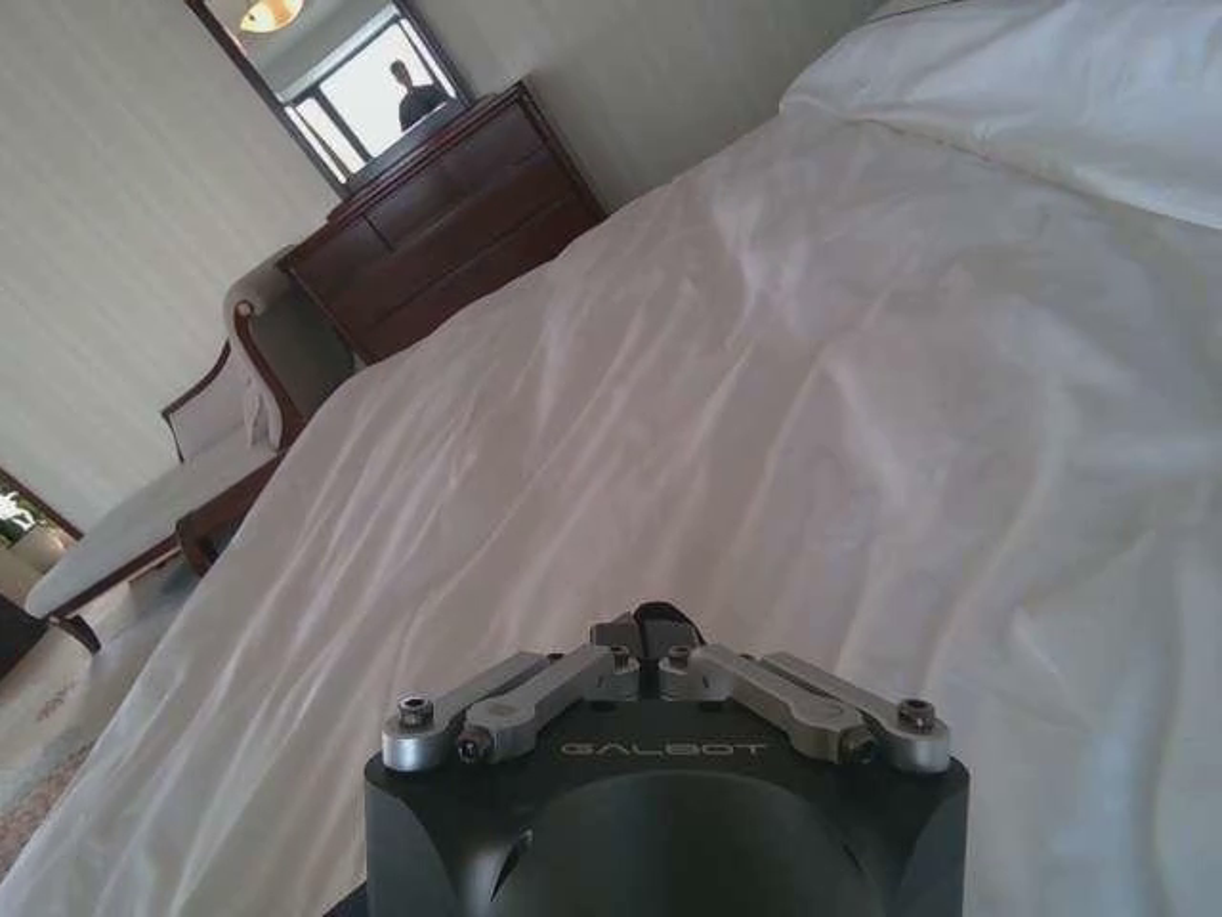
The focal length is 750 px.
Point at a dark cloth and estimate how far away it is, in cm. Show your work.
Location: (422, 100)
Edge pixels: (399, 116), (438, 88)
Size in pixels = √((438 - 399)² + (116 - 88)²) = 48 px
True size ≈ 19.2 cm
Depth = focal length × true size / size in pixels = 750 × 19.2 / 48 = 300.0 cm
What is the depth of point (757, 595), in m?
0.45
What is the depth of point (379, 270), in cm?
287.8
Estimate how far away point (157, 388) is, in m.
3.57
